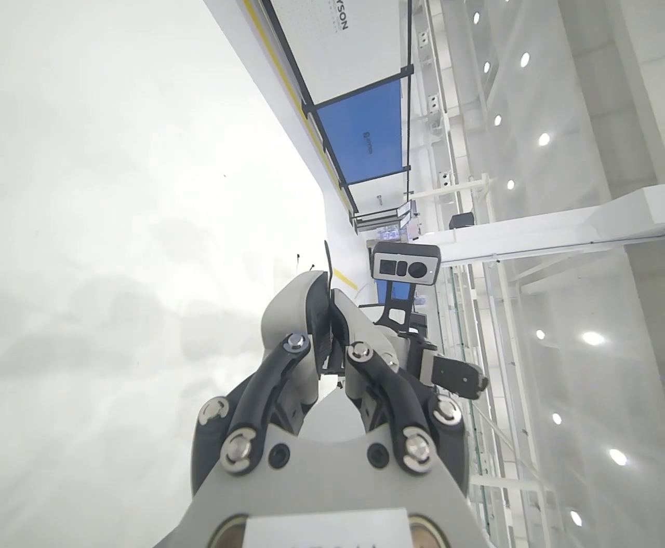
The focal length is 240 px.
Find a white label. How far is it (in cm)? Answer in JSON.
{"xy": [368, 528], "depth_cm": 4.7}
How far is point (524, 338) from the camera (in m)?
3.747
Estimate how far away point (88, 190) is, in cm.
16.5
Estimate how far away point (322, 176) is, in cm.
280.2
